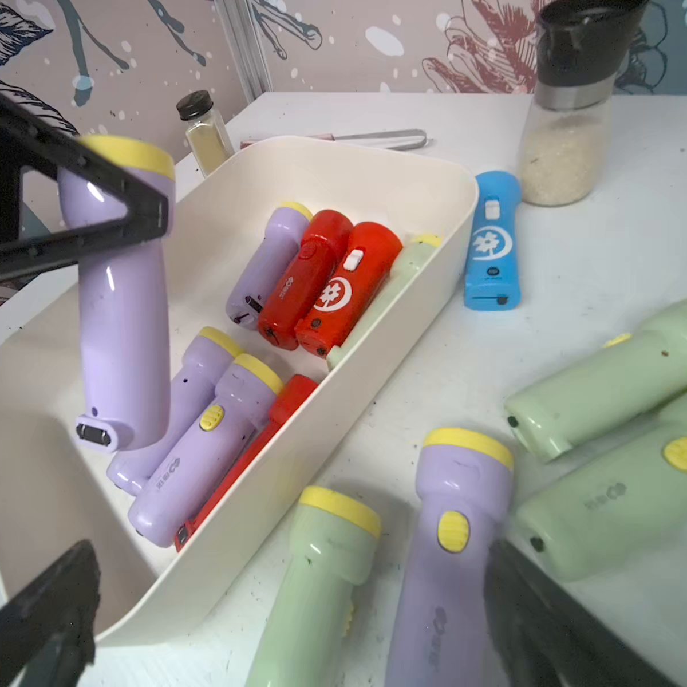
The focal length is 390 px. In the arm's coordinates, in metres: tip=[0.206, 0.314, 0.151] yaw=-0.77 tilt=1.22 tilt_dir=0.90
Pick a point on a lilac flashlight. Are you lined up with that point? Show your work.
Lilac flashlight: pixel (464, 468)
Where the gripper would land if lowered straight down: (367, 641)
Gap right in the picture ≈ 0.060 m
Gap up in the picture ≈ 0.058 m
Picture right, in the arm's axes = (cos(yaw), sin(yaw)) = (cos(-0.77), sin(-0.77)) = (0.718, -0.696)
Picture up, in the arm's axes = (-sin(yaw), cos(yaw)) = (0.696, 0.718)
Move = gap right × picture right + gap up × picture up = 0.060 × (0.718, -0.696) + 0.058 × (0.696, 0.718) = (0.083, 0.000) m
New position = tip + move = (0.206, 0.314) + (0.083, 0.000) = (0.289, 0.314) m
Length of the move = √(0.083² + 0.000²) = 0.083 m
Lined up (within 0.02 m)? 0.083 ≥ 0.02, so no
